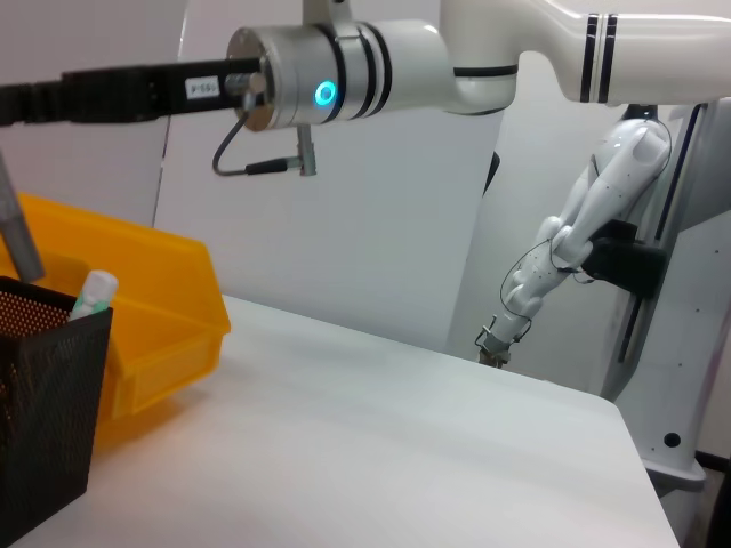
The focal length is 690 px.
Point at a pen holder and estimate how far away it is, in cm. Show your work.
Position in the image: (40, 400)
Edges: (56, 291), (56, 512)
Apparent span = 512 - 291 = 221 px
Physical span ≈ 11.6 cm
Distance = focal length × physical span / apparent span = 690 × 11.6 / 221 = 36.2 cm
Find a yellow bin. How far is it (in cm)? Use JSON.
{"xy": [150, 331], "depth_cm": 54.7}
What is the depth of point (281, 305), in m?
0.88
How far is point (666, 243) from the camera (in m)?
1.89
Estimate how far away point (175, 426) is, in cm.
49.5
